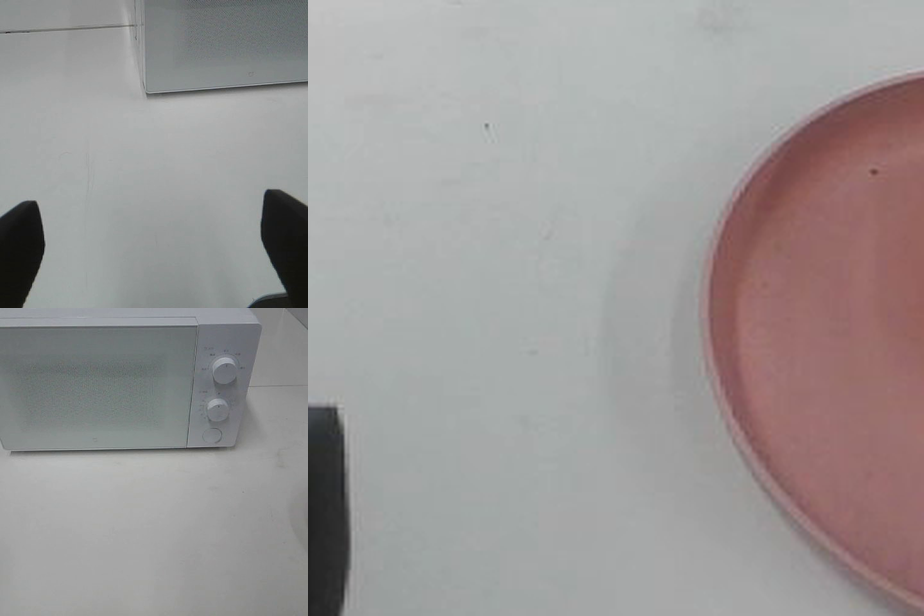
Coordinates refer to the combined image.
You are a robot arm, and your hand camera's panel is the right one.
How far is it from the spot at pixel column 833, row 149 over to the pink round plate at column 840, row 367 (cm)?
8.1 cm
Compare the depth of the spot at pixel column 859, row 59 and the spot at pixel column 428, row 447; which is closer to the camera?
The spot at pixel column 428, row 447
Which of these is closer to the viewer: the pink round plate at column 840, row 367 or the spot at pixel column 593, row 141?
The pink round plate at column 840, row 367
